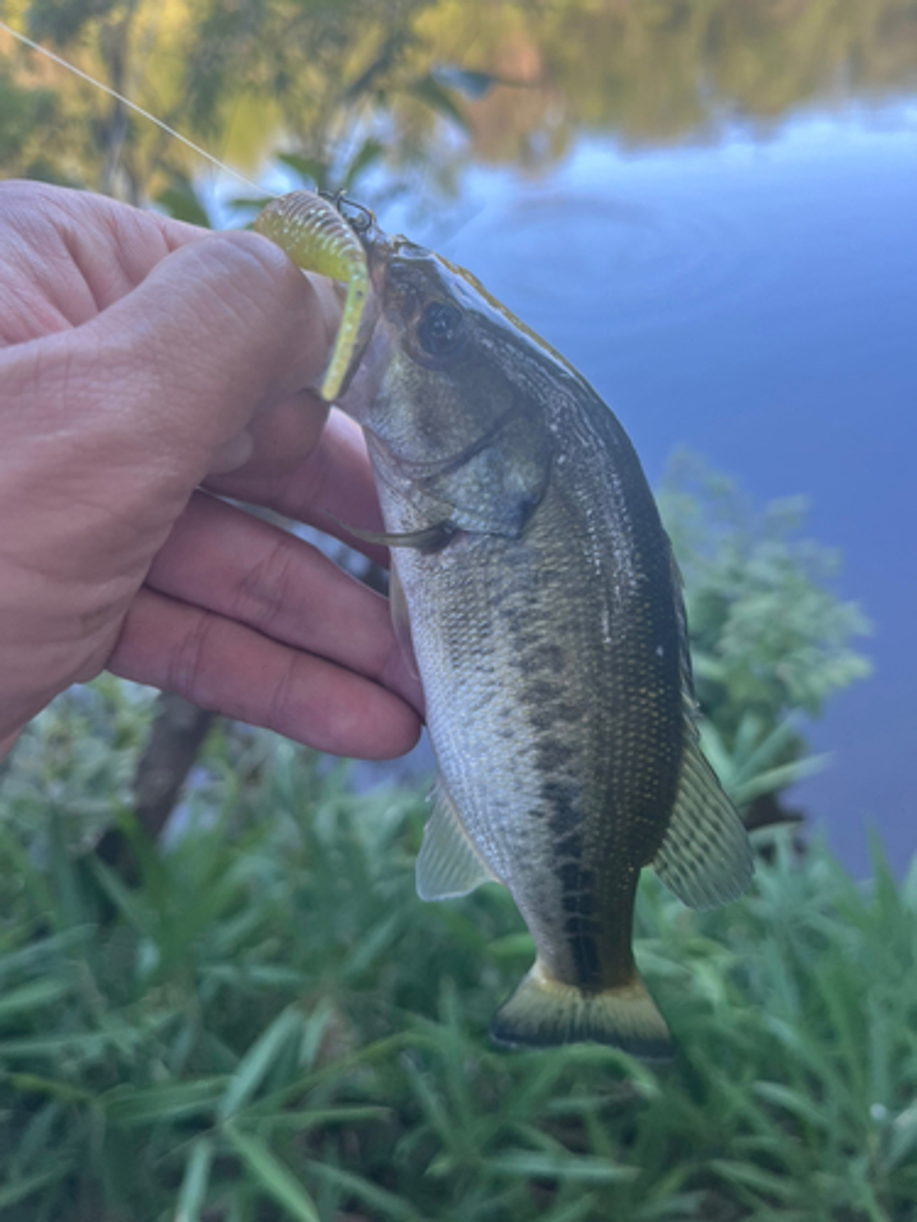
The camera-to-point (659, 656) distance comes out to 26.5 cm.
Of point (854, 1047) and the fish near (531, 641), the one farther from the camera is point (854, 1047).
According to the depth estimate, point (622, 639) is 26.5 cm from the camera.
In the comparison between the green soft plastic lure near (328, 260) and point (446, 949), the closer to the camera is the green soft plastic lure near (328, 260).
